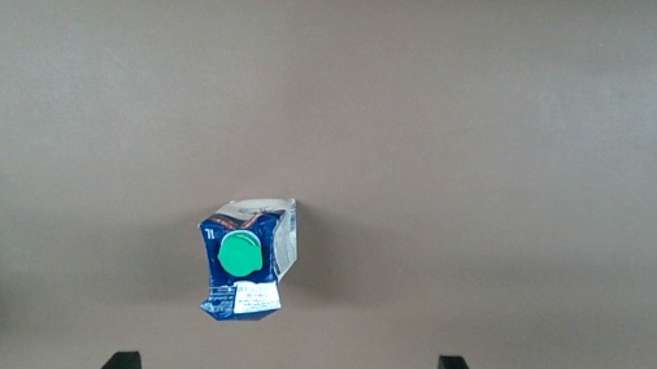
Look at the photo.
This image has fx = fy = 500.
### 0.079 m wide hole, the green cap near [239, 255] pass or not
Yes

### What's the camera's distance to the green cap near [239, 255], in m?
0.374

